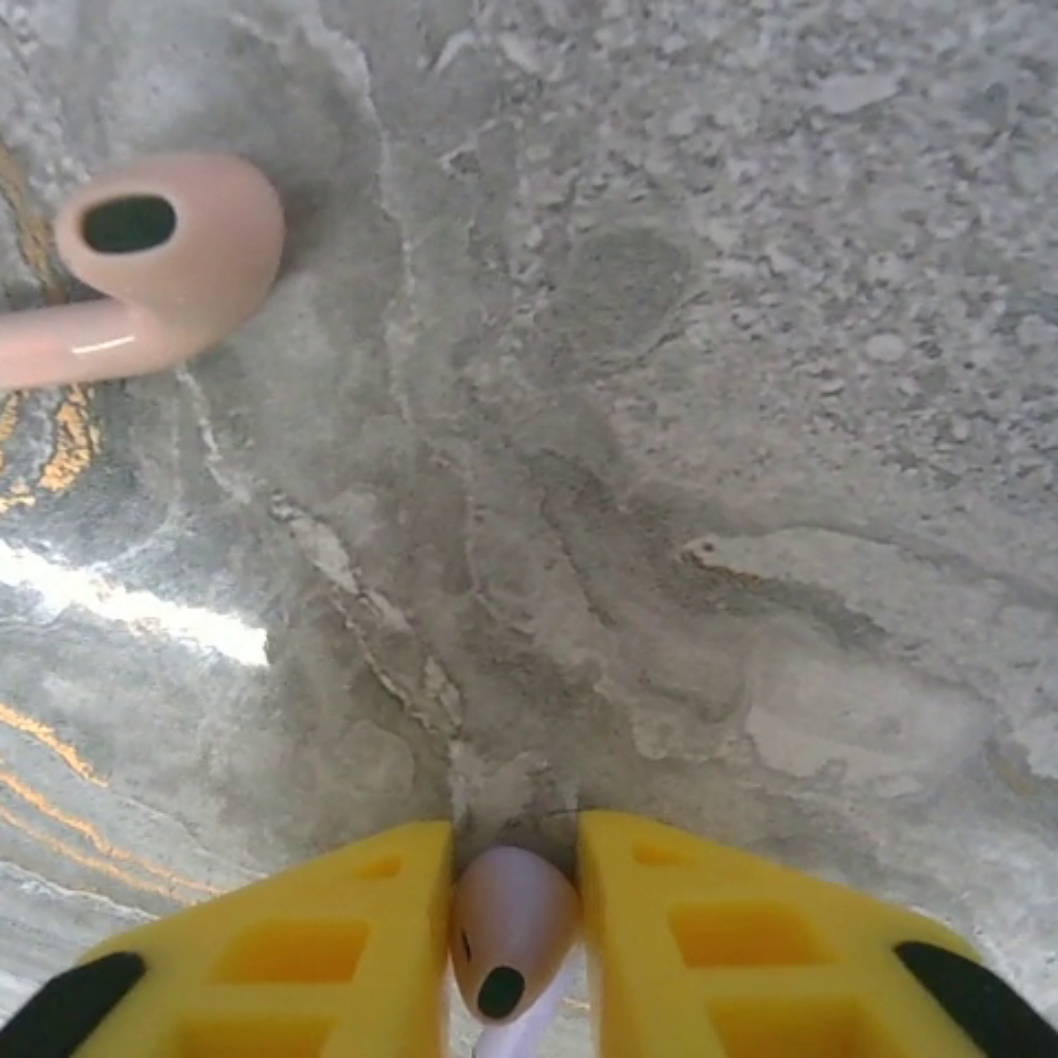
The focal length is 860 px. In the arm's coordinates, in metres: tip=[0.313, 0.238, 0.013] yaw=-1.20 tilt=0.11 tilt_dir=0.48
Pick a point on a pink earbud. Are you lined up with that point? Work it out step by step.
Pink earbud: pixel (175, 232)
Where the gripper would land: (517, 855)
Gap right in the picture ≈ -0.021 m
Gap up in the picture ≈ 0.065 m
Picture right, in the arm's axes = (cos(yaw), sin(yaw)) = (cos(-1.20), sin(-1.20)) = (0.362, -0.932)
Picture up, in the arm's axes = (-sin(yaw), cos(yaw)) = (0.932, 0.362)
Move = gap right × picture right + gap up × picture up = -0.021 × (0.362, -0.932) + 0.065 × (0.932, 0.362) = (0.053, 0.043) m
Goal = tip + move = (0.313, 0.238) + (0.053, 0.043) = (0.366, 0.281) m
Length of the move = √(0.053² + 0.043²) = 0.068 m
Lined up (within 0.02 m)? 0.068 ≥ 0.02, so no
